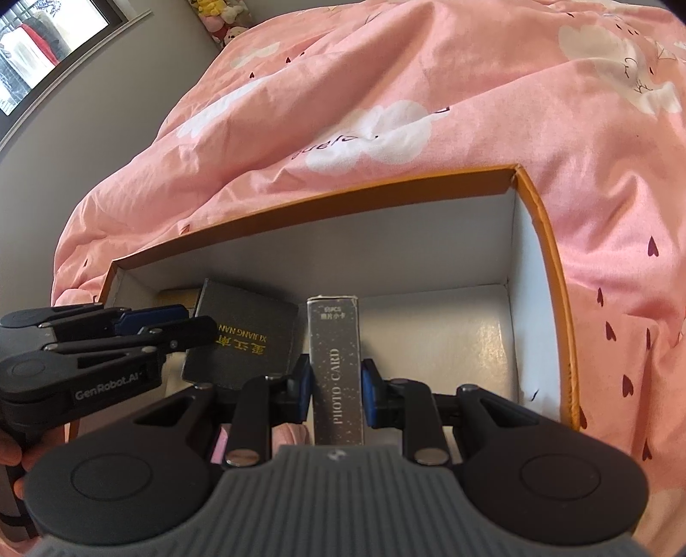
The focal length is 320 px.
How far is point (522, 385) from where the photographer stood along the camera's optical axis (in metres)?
0.161

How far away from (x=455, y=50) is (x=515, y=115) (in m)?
0.104

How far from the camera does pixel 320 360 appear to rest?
0.430 feet

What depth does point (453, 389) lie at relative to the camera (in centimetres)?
19.3

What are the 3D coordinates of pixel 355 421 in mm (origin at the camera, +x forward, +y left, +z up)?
(125, -8, -55)

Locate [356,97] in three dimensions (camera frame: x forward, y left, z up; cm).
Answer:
(29.1, -2.0, 20.0)

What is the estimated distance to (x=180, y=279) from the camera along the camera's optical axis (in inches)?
9.45

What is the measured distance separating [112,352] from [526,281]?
209 mm

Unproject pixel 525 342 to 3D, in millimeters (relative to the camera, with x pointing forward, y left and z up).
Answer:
(158, -106, -30)

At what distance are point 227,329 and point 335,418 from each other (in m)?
0.123

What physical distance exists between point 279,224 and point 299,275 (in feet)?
0.183

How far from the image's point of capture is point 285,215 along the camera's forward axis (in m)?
0.163

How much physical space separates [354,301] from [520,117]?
0.196 meters

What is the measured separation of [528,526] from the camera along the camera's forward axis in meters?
0.035

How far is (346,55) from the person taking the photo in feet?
0.860

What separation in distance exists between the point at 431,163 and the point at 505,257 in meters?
0.092

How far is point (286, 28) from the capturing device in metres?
0.575

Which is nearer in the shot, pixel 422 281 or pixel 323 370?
pixel 323 370

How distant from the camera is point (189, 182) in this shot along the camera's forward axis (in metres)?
0.337

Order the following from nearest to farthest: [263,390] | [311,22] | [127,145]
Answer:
[263,390] → [311,22] → [127,145]

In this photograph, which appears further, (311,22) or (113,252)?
(311,22)

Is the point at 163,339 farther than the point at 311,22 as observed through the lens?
No

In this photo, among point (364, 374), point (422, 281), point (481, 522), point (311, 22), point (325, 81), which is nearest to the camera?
point (481, 522)
